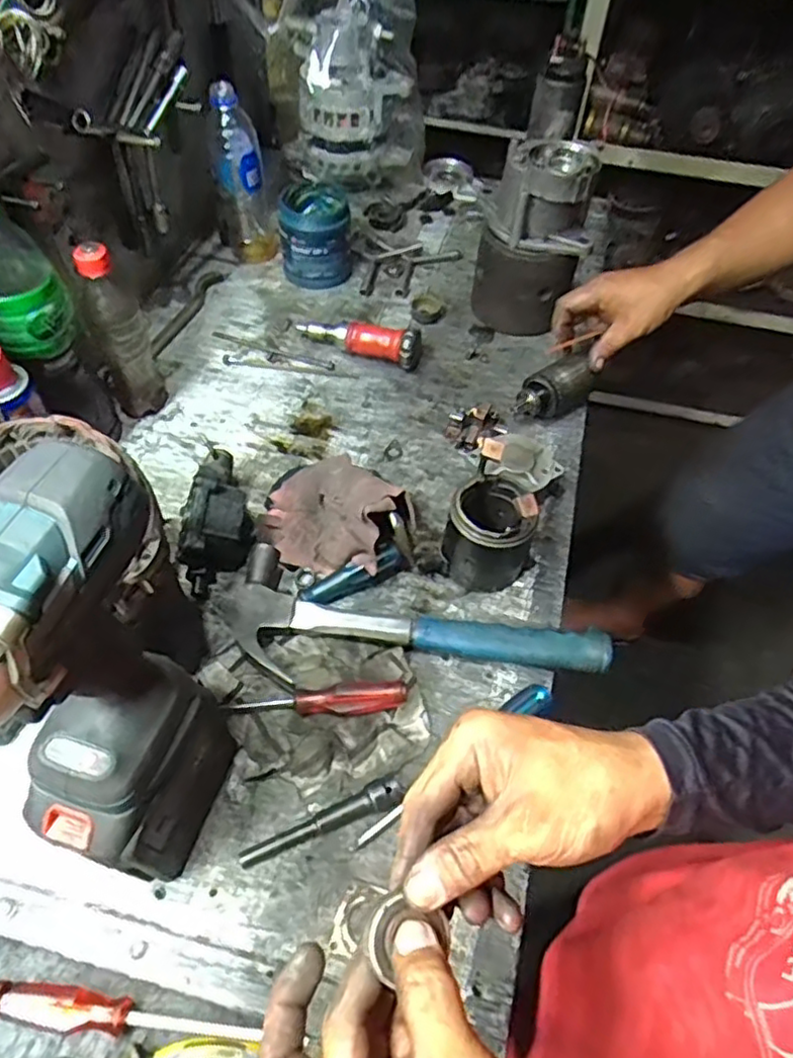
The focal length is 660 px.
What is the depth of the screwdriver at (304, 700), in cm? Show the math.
Edge pixels: (226, 712), (407, 693)
True size across the view: about 15.1 cm
Apparent size = sqrt((407 - 226)^2 + (712 - 693)^2) = 182 px
Distance from the camera = focal length * true size / apparent size = 660 * 15.1 / 182 = 54.8 cm
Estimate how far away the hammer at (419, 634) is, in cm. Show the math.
Edge pixels: (244, 578), (604, 671)
True size across the view: about 32.2 cm
Apparent size = sqrt((604 - 244)^2 + (671 - 578)^2) = 372 px
Distance from the camera = focal length * true size / apparent size = 660 * 32.2 / 372 = 57.1 cm
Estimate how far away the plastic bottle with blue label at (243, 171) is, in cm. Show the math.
Edge pixels: (220, 80), (256, 263)
True size across the view: about 24.0 cm
Apparent size = sqrt((256 - 220)^2 + (263 - 80)^2) = 187 px
Distance from the camera = focal length * true size / apparent size = 660 * 24.0 / 187 = 84.7 cm
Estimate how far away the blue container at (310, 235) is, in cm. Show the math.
Edge pixels: (311, 181), (315, 290)
True size across the view: about 14.5 cm
Apparent size = sqrt((315 - 311)^2 + (290 - 181)^2) = 109 px
Distance from the camera = focal length * true size / apparent size = 660 * 14.5 / 109 = 87.8 cm
